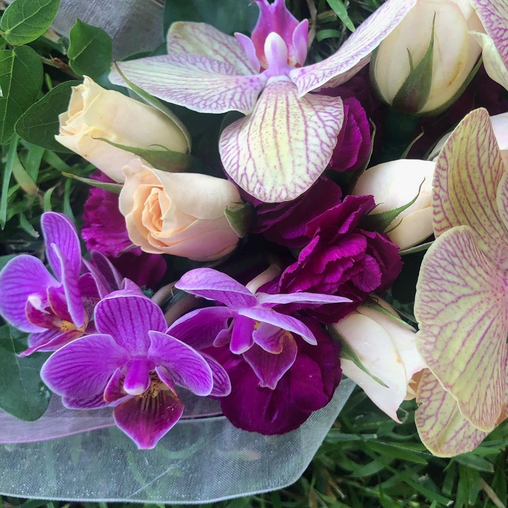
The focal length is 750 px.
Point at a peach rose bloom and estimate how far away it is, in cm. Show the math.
Pixel: (178, 212)
Edges: (121, 191), (237, 235)
Size in pixels = √((237 - 121)² + (235 - 191)²) = 124 px
Actual size ≈ 3.6 cm
Distance = focal length × actual size / size in pixels = 750 × 3.6 / 124 = 21.8 cm
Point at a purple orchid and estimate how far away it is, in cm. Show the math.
Pixel: (132, 368)
Edges: (56, 352), (230, 391)
Size in pixels = √((230 - 56)² + (391 - 352)²) = 178 px
Actual size ≈ 5.4 cm
Distance = focal length × actual size / size in pixels = 750 × 5.4 / 178 = 22.8 cm
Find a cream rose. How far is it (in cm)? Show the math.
Pixel: (114, 127)
Edges: (59, 117), (187, 142)
Size in pixels = √((187 - 59)² + (142 - 117)²) = 130 px
Actual size ≈ 3.9 cm
Distance = focal length × actual size / size in pixels = 750 × 3.9 / 130 = 22.5 cm
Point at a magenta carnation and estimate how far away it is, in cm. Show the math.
Pixel: (287, 390)
Edges: (222, 411), (339, 363)
Size in pixels = √((339 - 222)² + (411 - 363)²) = 126 px
Actual size ≈ 3.9 cm
Distance = focal length × actual size / size in pixels = 750 × 3.9 / 126 = 23.2 cm
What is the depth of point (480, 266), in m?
0.220
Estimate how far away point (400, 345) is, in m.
0.223
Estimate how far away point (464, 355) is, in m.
0.206
